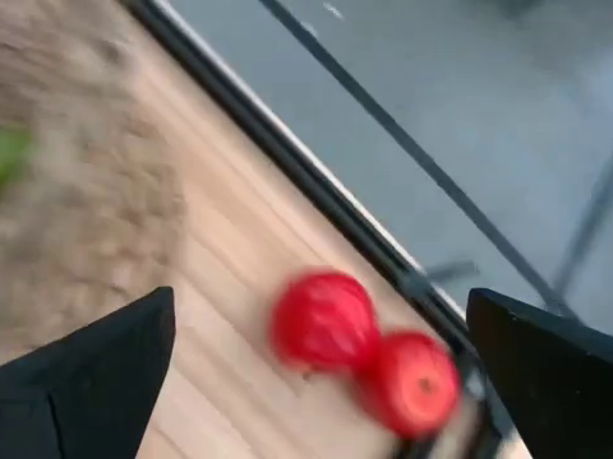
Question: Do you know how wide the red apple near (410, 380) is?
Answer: about 6.6 centimeters

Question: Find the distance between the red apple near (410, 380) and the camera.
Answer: about 29.7 centimeters

